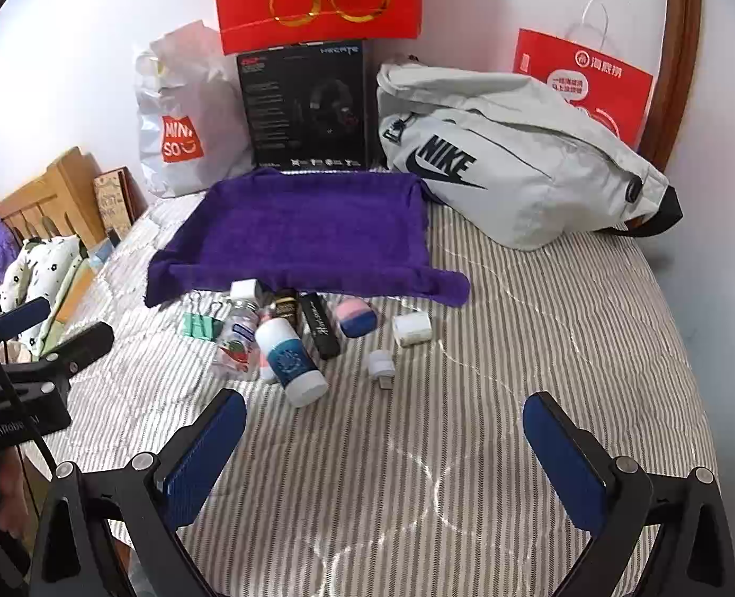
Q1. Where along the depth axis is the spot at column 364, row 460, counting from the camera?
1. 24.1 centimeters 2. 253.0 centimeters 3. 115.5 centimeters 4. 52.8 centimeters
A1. 1

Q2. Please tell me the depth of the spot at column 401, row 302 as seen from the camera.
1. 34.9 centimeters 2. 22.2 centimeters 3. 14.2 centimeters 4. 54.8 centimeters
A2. 1

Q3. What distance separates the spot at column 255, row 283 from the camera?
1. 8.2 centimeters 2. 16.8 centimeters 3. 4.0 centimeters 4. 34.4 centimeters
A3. 4

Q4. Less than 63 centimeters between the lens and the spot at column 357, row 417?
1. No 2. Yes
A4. 2

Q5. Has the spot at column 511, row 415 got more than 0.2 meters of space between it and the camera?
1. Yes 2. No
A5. 1

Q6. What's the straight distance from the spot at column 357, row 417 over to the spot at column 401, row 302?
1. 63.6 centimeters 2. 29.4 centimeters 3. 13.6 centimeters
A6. 3

